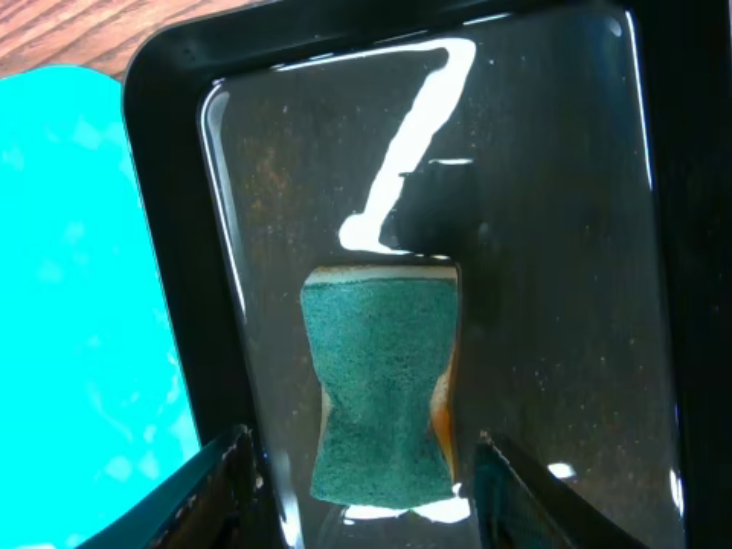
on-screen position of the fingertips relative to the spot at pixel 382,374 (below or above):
below
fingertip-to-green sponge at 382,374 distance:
86 millimetres
